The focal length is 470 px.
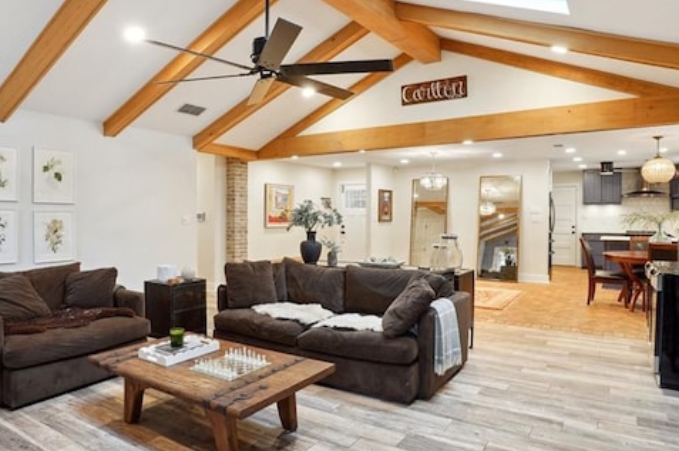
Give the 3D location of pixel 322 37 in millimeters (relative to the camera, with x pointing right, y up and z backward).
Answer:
(-211, 2281, -5598)

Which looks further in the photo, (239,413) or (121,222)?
(121,222)

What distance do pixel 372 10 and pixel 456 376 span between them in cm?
332

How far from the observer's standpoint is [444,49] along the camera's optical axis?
20.1ft

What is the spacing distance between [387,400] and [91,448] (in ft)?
6.33

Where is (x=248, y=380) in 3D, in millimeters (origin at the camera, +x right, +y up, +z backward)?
(-517, -874, -2646)

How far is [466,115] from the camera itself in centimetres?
616

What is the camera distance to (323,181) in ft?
35.6

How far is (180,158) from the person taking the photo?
6756 millimetres

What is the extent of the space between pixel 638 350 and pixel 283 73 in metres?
4.29

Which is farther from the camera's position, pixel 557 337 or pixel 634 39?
pixel 557 337

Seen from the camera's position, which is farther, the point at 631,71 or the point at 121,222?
the point at 121,222

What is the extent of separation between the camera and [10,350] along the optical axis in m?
3.15

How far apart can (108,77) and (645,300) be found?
6.86 meters

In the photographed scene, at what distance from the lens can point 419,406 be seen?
3364 millimetres

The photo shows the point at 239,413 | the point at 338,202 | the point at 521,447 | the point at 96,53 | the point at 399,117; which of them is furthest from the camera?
the point at 338,202

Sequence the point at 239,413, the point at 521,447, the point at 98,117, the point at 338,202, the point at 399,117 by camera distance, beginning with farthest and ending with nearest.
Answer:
1. the point at 338,202
2. the point at 399,117
3. the point at 98,117
4. the point at 521,447
5. the point at 239,413

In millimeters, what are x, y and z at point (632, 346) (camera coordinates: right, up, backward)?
(2966, -1222, -4846)

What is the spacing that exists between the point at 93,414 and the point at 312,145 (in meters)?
5.28

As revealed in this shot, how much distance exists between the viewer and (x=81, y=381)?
3565 mm

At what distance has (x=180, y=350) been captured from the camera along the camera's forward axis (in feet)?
9.92

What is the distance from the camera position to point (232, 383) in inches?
102

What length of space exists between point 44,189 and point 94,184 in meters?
0.61
